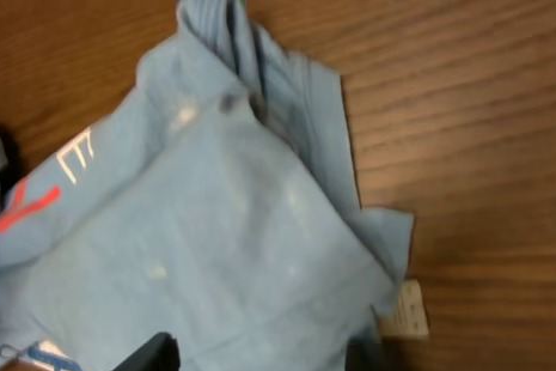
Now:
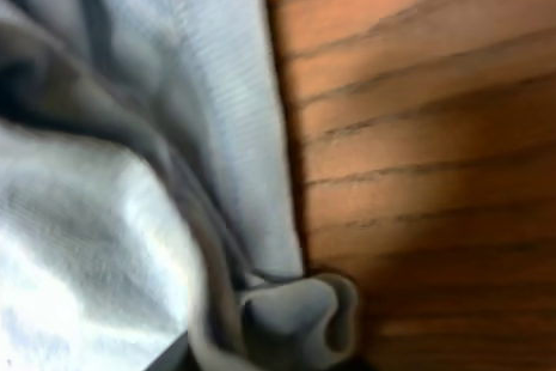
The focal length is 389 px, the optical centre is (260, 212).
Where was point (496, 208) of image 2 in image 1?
[436, 180]
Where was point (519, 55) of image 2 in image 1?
[441, 118]
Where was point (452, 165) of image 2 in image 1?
[417, 162]
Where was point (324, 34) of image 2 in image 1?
[362, 106]
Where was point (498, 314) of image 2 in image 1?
[439, 229]
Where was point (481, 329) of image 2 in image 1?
[432, 237]
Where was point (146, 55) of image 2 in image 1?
[282, 111]
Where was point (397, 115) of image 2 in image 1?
[393, 141]
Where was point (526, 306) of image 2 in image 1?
[451, 224]
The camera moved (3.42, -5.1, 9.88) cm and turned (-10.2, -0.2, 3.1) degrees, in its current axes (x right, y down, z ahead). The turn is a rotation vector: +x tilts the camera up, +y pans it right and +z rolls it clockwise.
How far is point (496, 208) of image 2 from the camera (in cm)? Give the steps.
Match in image 1: (436, 180)
Lens distortion: small
With the camera's turn undone = (436, 180) rotated by (10.2, 0.2, -3.1) degrees = (440, 98)
Parallax in y = 98 - 208 = -110 px
Pixels from centre = 98 - 212 = -114 px
Depth = (focal length × move down - pixels from centre × move ahead) / parallax = (389 × (-5.1) - (-114) × 9.88) / (-110) = (-1983.9 - (-1126.32)) / (-110) = -857.58 / (-110) = 7.8 cm
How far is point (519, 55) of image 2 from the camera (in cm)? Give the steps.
Match in image 1: (441, 118)
Lens distortion: small
With the camera's turn undone = (441, 118) rotated by (10.2, 0.2, -3.1) degrees = (447, 30)
Parallax in x = 447 - 519 = -72 px
Pixels from centre = 447 - 260 = 187 px
Depth = (focal length × move right - pixels from centre × move ahead) / parallax = (389 × 3.42 - 187 × 9.88) / (-72) = (1330.38 - 1847.56) / (-72) = -517.18 / (-72) = 7.2 cm
